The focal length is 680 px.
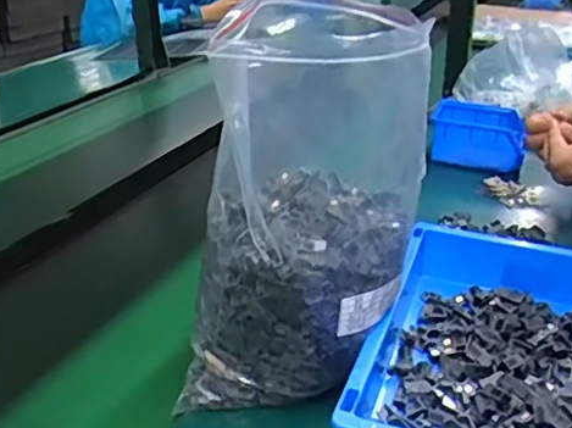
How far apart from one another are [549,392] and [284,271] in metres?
0.240

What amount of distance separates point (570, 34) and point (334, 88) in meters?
1.640

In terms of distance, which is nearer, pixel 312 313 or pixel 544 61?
pixel 312 313

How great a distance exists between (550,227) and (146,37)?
1009 millimetres

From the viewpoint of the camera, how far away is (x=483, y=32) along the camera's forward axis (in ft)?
6.678

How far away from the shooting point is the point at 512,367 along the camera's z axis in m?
0.555

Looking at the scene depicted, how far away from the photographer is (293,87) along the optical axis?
1.938 feet

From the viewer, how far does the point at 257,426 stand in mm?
541

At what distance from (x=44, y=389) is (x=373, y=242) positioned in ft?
1.149

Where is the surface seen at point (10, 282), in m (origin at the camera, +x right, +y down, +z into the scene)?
(-0.304, 0.075, 0.759)

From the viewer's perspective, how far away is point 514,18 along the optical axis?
6.666ft

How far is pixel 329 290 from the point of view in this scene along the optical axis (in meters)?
0.487

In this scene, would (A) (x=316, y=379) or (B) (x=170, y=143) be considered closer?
(A) (x=316, y=379)

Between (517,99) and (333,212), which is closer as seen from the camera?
(333,212)

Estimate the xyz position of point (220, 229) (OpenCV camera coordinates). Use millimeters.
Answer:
(-50, 12, 523)

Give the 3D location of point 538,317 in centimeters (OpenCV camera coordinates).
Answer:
(22.2, 9.1, 60.2)

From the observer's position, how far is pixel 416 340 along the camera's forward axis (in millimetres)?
605

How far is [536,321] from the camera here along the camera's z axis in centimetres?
59.8

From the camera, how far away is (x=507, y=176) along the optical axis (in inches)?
39.55

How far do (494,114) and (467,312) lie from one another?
52.5 centimetres

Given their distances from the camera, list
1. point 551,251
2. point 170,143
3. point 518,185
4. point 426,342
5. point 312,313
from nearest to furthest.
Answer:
point 312,313
point 426,342
point 551,251
point 518,185
point 170,143

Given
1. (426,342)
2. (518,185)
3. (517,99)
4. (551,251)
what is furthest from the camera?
(517,99)

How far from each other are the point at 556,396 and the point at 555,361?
44 millimetres
